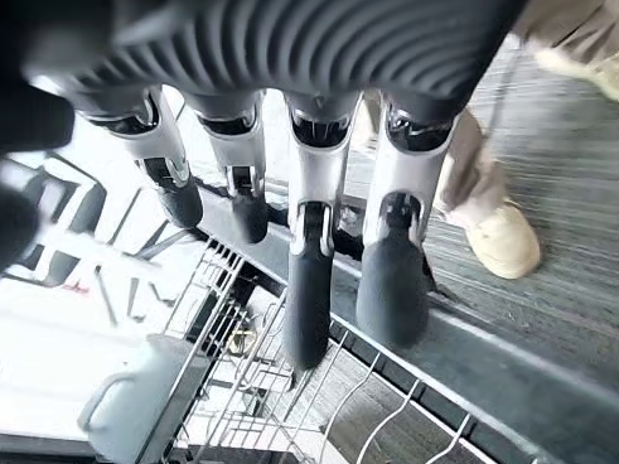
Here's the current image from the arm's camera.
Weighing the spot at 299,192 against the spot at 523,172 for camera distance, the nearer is the spot at 299,192.
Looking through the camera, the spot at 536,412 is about 3.2 inches away.
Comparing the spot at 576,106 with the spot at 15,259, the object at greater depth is the spot at 576,106.
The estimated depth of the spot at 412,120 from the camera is 3.3 inches.
